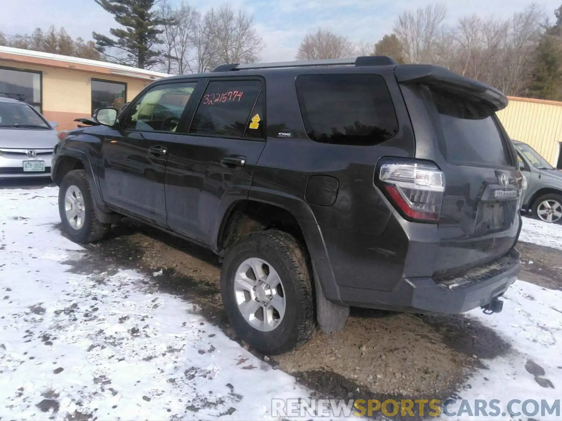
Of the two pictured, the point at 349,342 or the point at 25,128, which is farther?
the point at 25,128

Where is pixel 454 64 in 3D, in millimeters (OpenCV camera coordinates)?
(15828, -13353, 38892)

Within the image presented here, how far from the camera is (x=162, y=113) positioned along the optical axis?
406 centimetres

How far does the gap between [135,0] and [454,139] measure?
39080mm

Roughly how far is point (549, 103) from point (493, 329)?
19.5 meters

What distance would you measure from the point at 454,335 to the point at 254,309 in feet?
5.69

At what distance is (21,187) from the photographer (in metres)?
8.00

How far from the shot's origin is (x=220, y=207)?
10.6ft

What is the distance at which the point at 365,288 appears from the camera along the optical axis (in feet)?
8.16

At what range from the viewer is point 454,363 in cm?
311

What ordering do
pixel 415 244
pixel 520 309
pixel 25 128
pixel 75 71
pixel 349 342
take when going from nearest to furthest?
pixel 415 244, pixel 349 342, pixel 520 309, pixel 25 128, pixel 75 71

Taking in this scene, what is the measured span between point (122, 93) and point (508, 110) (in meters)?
16.7

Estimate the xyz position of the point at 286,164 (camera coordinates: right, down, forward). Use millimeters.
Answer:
(38, -299, 2784)

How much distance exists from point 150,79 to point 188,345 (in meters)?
15.0

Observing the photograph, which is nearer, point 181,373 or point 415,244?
point 415,244

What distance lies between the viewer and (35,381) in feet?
8.32

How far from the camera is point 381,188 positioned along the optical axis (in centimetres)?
235

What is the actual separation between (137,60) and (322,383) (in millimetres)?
38839

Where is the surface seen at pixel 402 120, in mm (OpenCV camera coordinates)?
(683, -504, 2400)

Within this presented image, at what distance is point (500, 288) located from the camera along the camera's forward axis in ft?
9.13

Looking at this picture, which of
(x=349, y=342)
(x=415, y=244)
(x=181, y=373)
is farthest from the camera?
(x=349, y=342)

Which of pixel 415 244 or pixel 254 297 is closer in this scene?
pixel 415 244

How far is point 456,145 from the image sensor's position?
2576 mm
